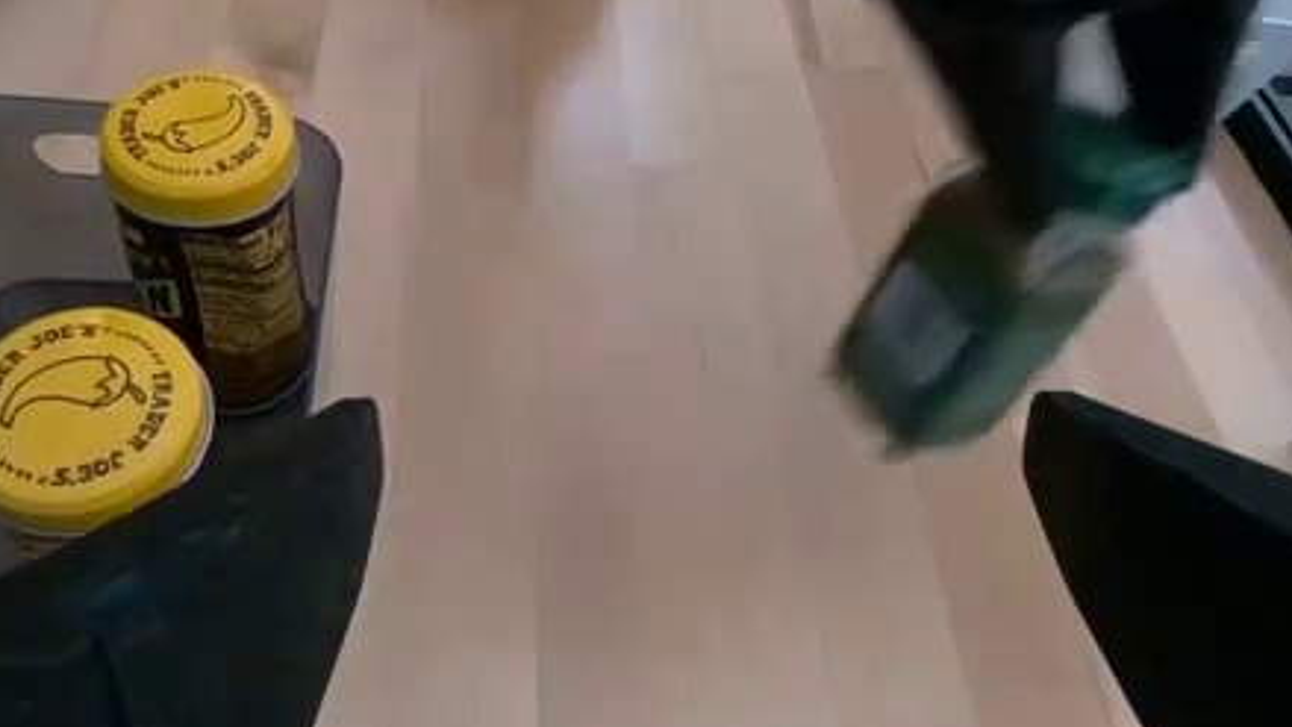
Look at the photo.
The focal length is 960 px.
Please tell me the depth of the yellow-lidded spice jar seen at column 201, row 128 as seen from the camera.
24.6 centimeters
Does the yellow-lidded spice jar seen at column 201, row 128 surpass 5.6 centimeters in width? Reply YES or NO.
NO
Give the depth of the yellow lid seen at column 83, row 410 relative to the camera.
19.4 centimeters
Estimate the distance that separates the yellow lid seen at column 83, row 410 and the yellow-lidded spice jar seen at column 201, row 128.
8.4 centimeters
